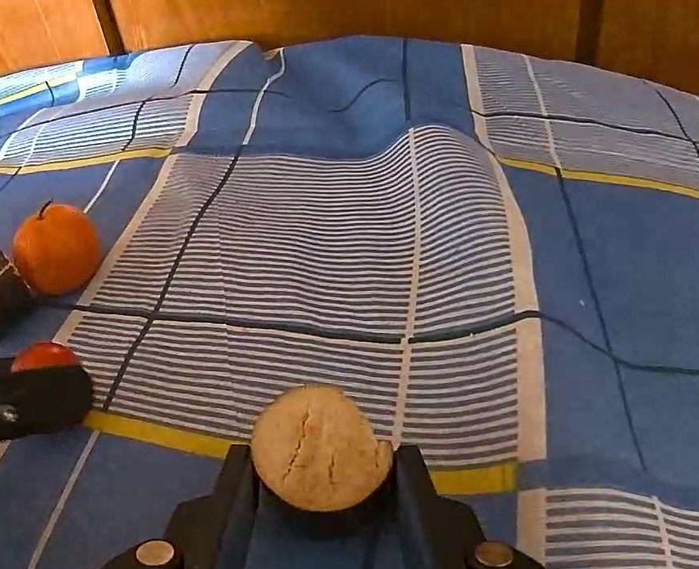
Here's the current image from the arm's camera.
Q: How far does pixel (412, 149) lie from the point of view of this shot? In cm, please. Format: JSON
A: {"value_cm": 21.3}
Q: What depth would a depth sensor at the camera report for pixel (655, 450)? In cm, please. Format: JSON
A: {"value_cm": 12.2}
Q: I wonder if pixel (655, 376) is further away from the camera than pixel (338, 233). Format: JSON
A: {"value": false}
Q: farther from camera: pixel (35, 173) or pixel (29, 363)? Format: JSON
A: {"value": "pixel (35, 173)"}
